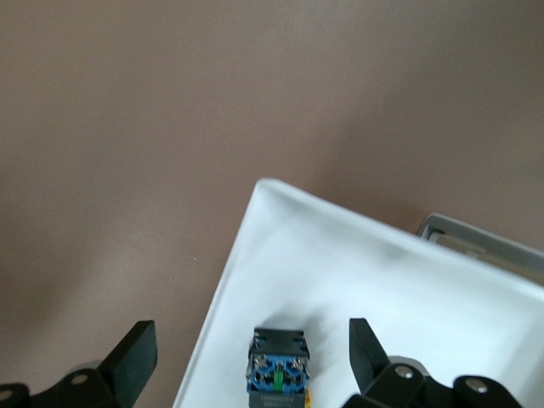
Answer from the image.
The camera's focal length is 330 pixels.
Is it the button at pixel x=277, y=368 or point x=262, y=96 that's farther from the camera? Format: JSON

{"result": "point x=262, y=96"}

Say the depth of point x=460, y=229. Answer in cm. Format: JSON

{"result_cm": 34.6}

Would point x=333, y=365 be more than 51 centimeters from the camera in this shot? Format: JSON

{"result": false}

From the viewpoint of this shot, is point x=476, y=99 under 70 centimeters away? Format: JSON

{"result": true}

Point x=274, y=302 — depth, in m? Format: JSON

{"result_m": 0.213}

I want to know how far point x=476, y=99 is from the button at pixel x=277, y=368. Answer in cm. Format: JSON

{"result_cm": 32.1}

